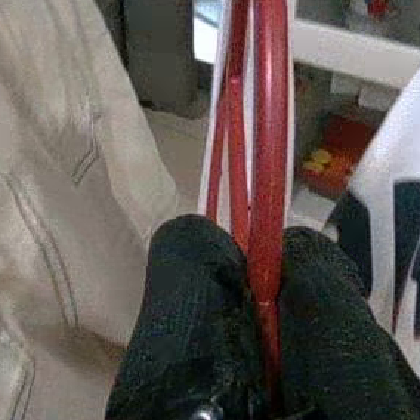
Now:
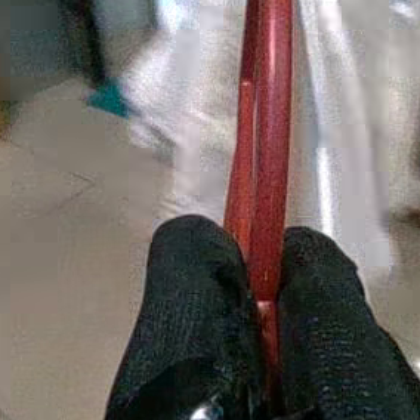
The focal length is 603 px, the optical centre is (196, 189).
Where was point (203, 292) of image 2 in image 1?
on the gripper
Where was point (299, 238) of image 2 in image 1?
on the gripper
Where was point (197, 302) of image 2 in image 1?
on the gripper
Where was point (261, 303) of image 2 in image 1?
on the gripper
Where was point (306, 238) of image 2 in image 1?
on the gripper
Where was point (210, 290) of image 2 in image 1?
on the gripper
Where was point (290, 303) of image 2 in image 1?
on the gripper
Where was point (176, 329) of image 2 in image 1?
on the gripper
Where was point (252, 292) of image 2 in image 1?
on the gripper
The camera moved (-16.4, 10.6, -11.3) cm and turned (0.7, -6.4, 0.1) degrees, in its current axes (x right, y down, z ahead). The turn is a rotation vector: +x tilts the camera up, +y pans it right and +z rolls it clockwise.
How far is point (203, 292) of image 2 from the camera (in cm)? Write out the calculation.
In image 1: it moves with the camera, so can't triangulate
Estimated depth ≈ 7.2 cm
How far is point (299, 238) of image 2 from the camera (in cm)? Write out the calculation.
In image 1: it moves with the camera, so can't triangulate
Estimated depth ≈ 9.0 cm
